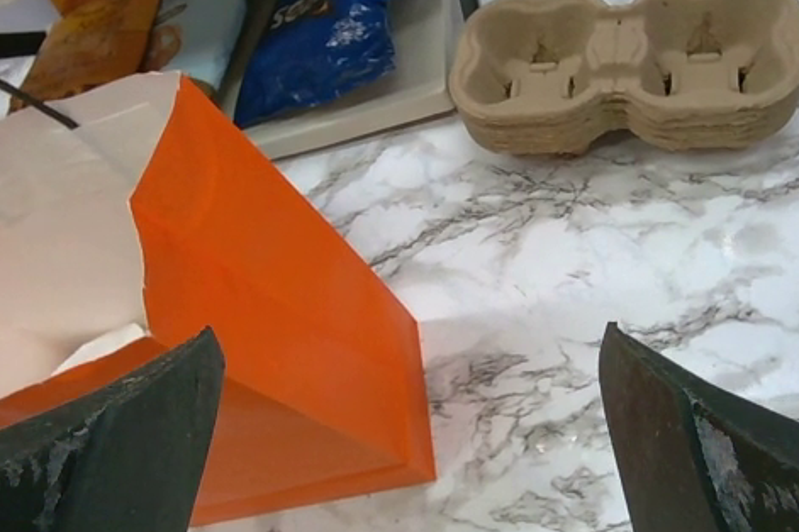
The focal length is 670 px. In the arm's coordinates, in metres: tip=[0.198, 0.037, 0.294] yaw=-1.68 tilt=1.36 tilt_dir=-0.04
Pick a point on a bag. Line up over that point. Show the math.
Bag: at (55, 238)
Going straight down, the gripper lands at: (583, 512)
Offset right in the image ≈ -0.224 m
Offset up in the image ≈ 0.118 m
Image right, in the arm's axes = (cos(yaw), sin(yaw)) = (cos(-1.68), sin(-1.68)) = (-0.109, -0.994)
Image up, in the arm's axes = (-sin(yaw), cos(yaw)) = (0.994, -0.109)
Move = offset right * image right + offset up * image up = -0.224 * (-0.109, -0.994) + 0.118 * (0.994, -0.109) = (0.142, 0.210) m
Target = tip + move = (0.198, 0.037) + (0.142, 0.210) = (0.340, 0.247) m
Length of the move = sqrt(0.142^2 + 0.210^2) = 0.254 m
Lined up before the move (within 0.02 m)? 0.254 >= 0.02, so no
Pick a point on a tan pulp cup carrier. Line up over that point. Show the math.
Tan pulp cup carrier: at (696, 66)
Going straight down, the gripper lands at: (583, 512)
Offset right in the image ≈ 0.112 m
Offset up in the image ≈ 0.271 m
Image right, in the arm's axes = (cos(yaw), sin(yaw)) = (cos(-1.68), sin(-1.68)) = (-0.109, -0.994)
Image up, in the arm's axes = (-sin(yaw), cos(yaw)) = (0.994, -0.109)
Move = offset right * image right + offset up * image up = 0.112 * (-0.109, -0.994) + 0.271 * (0.994, -0.109) = (0.257, -0.141) m
Target = tip + move = (0.198, 0.037) + (0.257, -0.141) = (0.455, -0.104) m
Length of the move = sqrt(0.257^2 + (-0.141)^2) = 0.293 m
Lined up before the move (within 0.02 m)? 0.293 >= 0.02, so no
